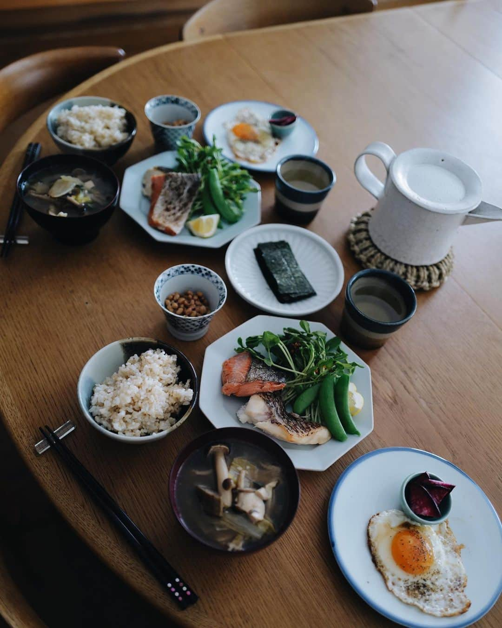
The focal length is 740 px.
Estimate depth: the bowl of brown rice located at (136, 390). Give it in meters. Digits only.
0.712
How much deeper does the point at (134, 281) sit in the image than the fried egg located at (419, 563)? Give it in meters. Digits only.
0.201
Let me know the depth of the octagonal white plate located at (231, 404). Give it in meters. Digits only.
0.768
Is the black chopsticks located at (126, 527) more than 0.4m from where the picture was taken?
Yes.
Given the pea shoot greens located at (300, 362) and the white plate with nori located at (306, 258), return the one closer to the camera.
pea shoot greens
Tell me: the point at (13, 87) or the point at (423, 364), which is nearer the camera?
point at (423, 364)
